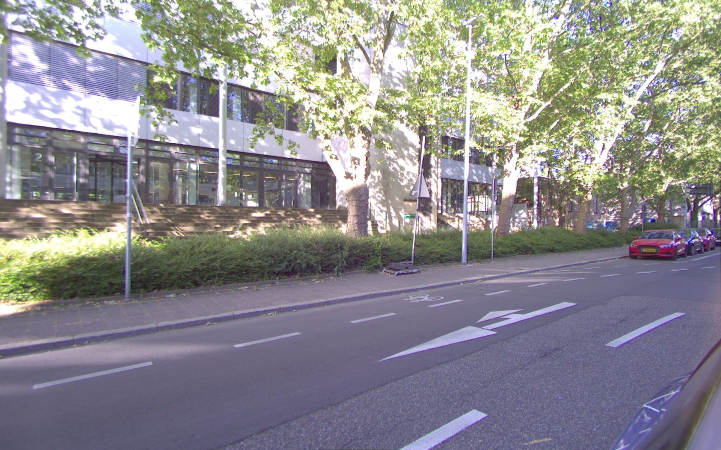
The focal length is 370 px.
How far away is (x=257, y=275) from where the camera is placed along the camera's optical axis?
8762 millimetres

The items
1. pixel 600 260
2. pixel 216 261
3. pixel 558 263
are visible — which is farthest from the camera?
pixel 600 260

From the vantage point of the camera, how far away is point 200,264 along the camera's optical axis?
8068mm

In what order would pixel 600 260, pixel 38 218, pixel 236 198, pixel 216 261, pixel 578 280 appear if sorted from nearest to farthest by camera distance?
pixel 216 261 → pixel 578 280 → pixel 38 218 → pixel 600 260 → pixel 236 198

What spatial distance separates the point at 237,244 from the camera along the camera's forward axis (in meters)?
9.79

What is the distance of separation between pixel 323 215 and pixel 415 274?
9478 millimetres

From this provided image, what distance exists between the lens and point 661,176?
97.1 ft

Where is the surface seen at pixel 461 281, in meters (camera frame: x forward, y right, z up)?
(10.32, 2.93, -1.62)

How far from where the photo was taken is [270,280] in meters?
8.91

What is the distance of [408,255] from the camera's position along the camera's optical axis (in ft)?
39.3

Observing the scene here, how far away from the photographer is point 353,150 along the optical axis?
11635 mm

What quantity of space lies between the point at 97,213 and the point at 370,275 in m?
10.2

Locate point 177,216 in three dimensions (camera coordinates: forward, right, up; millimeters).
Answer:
(14868, -7132, 170)

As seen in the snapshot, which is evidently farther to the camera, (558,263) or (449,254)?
(558,263)

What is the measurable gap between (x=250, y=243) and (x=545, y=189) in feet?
168

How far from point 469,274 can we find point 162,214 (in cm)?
1158

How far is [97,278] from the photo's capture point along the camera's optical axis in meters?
6.86

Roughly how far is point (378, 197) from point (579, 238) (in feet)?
37.9

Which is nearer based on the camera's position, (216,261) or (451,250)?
(216,261)

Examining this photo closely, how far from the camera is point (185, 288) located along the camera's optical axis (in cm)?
774

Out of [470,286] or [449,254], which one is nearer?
[470,286]

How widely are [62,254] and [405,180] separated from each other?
61.5ft

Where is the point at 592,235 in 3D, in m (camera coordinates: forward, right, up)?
(21.84, 13.84, -0.82)
